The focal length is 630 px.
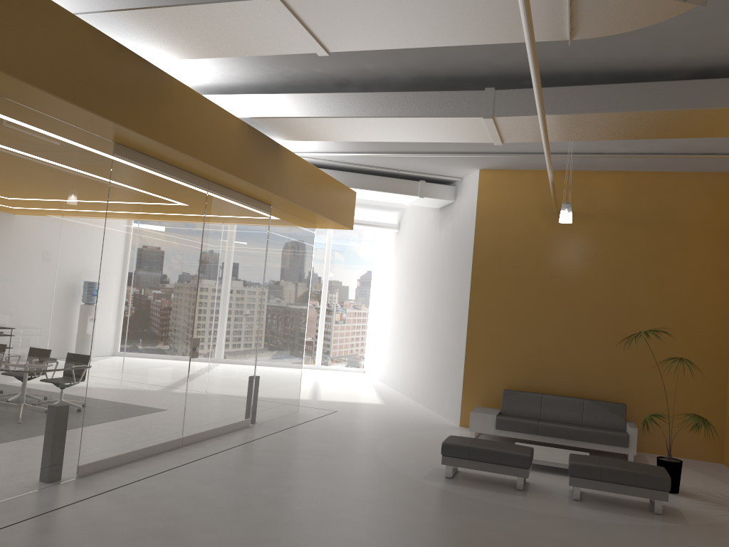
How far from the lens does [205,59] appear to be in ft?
23.4

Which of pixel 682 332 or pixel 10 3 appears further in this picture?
pixel 682 332

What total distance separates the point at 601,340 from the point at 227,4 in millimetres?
7961

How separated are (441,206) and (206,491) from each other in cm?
832

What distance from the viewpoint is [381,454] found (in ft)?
26.9

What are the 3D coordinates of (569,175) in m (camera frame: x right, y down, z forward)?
(3.46, -1.65, 10.66)

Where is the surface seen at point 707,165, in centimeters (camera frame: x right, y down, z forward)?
(523, -165, 963)

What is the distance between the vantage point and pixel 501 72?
6.74 metres

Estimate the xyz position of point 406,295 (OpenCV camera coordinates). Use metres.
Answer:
(1.00, 0.52, 15.10)

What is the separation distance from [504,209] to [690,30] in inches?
220

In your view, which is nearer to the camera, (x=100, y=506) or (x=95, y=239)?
(x=100, y=506)

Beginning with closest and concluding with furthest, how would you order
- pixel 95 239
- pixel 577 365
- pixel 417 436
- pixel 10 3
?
pixel 10 3 < pixel 95 239 < pixel 417 436 < pixel 577 365

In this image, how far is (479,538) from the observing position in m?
5.37

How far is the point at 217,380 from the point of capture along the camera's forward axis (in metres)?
8.38

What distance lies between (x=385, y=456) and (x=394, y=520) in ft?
8.05

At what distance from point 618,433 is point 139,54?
7924 millimetres

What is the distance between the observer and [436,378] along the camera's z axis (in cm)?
1231

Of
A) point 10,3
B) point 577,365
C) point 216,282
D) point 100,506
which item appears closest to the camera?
point 10,3

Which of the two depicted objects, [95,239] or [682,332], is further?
[682,332]

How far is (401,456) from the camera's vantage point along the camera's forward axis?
26.8 ft

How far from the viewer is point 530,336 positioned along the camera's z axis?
10.6 m

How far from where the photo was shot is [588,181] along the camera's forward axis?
10.5 metres

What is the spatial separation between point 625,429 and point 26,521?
26.6ft
